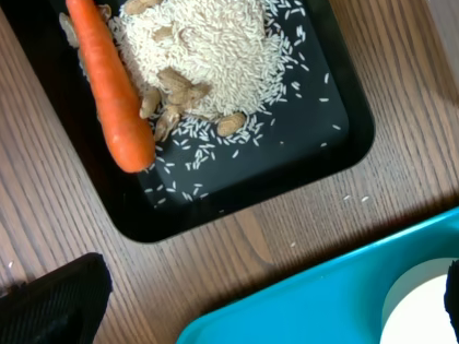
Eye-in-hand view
What side-to-side motion aligns the claw with the black tray at pixel x=273, y=168?
Answer:
Left by 0.3 cm.
What's the fingertip-to-target distance if the target is the carrot at pixel x=128, y=134?
Answer:
About 18.1 cm.
Along the direction of approach, how far does the black tray at pixel x=273, y=168 lie ahead of the tips?
Answer:
About 16.4 cm.
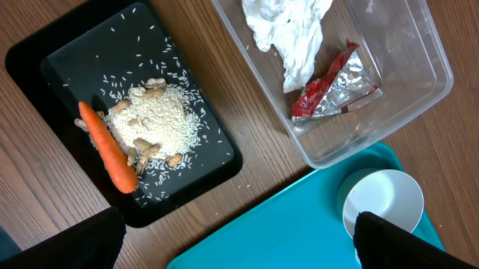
What side-to-side motion aligns the claw with the carrot at pixel x=122, y=172?
Answer:
Left by 15.8 cm.
What's the fingertip-to-target distance if the target is the black tray at pixel x=85, y=48?
Answer:
About 33.3 cm.
Along the direction of approach, how far does the foil wrapper at pixel x=340, y=93 lie ahead of the tips?
Answer:
About 23.5 cm.
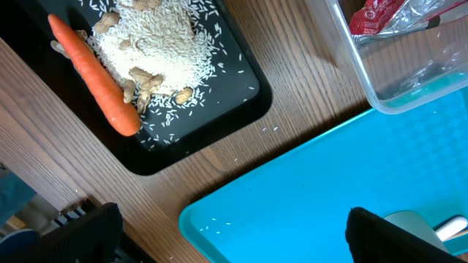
What side-to-side motion aligns the claw with the carrot at pixel x=121, y=113?
Answer:
Left by 12.3 cm.
What's the fingertip-to-target distance if the target is the black tray at pixel x=236, y=104?
Answer:
About 19.5 cm.
Along the direction of approach, how far does the teal tray at pixel x=384, y=164 lie ahead of the tips?
Answer:
About 19.0 cm.
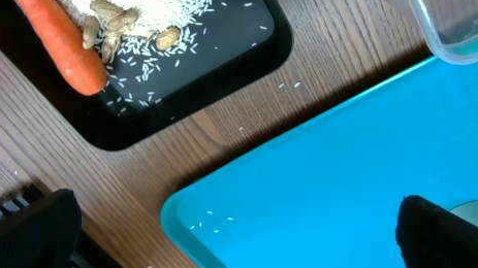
What side-to-side motion aligns the claw with the teal tray at pixel x=450, y=135?
Answer:
Right by 19.8 cm.
What's the fingertip-to-target distance if the target is the black tray at pixel x=242, y=51?
Answer:
About 19.5 cm.
Along the direction of approach, how far does the carrot at pixel x=76, y=61 lie ahead of the tips?
Answer:
About 16.7 cm.
